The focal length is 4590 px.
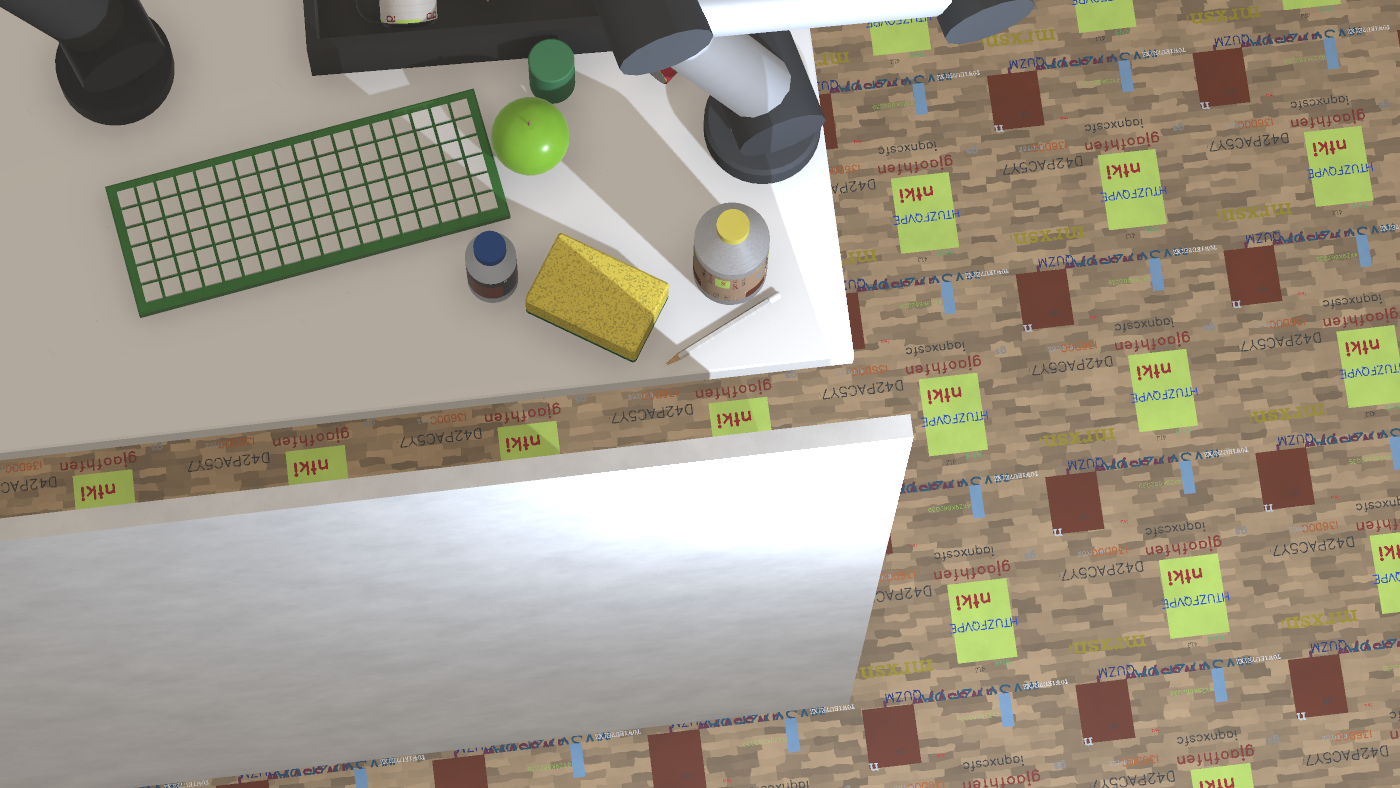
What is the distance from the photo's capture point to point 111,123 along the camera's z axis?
14.156 feet

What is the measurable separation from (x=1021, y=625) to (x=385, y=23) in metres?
1.16

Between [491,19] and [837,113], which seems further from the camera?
[837,113]

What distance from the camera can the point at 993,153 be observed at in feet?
17.01

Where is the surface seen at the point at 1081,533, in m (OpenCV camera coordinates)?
(0.422, 0.154, 5.074)

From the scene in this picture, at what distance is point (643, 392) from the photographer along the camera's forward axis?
5.11 metres

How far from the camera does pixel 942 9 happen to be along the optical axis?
3.99m

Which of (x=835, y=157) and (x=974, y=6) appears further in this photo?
(x=835, y=157)

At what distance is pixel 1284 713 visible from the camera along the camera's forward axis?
502.5 centimetres

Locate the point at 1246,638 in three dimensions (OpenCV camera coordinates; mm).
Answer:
(601, 269, 5046)

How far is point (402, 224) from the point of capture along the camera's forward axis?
428.7 cm

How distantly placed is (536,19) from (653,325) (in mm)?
322

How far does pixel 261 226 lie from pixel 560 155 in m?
0.29

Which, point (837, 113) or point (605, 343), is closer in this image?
point (605, 343)

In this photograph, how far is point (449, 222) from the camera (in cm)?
429.1

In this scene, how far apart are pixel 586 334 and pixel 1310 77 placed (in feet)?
4.21

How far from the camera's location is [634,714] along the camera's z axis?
492.9 cm

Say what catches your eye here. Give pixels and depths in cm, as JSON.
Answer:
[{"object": "bottle", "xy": [491, 267], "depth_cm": 420.2}, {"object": "sponge", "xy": [597, 297], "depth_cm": 424.8}]
